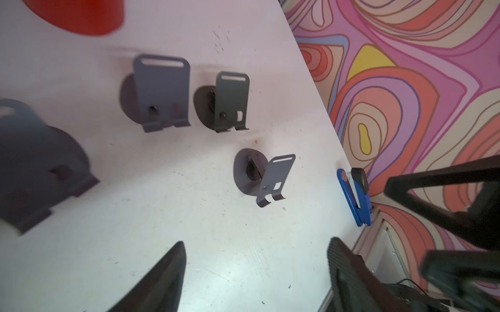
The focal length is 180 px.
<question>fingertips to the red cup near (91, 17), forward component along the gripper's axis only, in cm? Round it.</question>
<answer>approx. 20 cm</answer>
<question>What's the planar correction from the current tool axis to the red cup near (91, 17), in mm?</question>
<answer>198 mm to the left, then 131 mm up</answer>
